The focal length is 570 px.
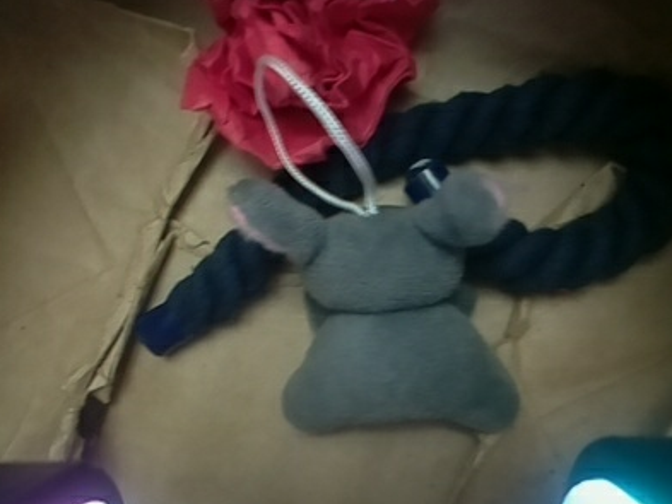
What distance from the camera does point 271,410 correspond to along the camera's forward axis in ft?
0.528

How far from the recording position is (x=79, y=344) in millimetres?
160

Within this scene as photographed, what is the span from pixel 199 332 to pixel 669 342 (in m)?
0.132

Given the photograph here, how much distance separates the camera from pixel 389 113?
15.4cm

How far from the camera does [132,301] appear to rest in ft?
0.522

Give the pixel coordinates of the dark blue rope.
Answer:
(583, 113)

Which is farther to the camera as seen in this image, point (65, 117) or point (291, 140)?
point (65, 117)

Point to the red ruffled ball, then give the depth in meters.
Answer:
(301, 0), 0.129 meters

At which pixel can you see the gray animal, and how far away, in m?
[389,316], 0.131 m

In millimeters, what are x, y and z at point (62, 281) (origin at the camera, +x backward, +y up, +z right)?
(-162, -8, -81)

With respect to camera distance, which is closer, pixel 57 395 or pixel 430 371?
pixel 430 371

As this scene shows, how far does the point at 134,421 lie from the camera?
0.526ft

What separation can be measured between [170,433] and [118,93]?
0.331ft

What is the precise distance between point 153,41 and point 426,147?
0.279 feet

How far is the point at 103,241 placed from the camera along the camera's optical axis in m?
0.163

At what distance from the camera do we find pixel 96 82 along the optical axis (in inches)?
6.51

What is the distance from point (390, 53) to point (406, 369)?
7.8cm

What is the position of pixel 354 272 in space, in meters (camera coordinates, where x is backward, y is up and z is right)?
(-0.126, -0.004, 0.004)

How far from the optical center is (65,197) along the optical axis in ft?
0.538
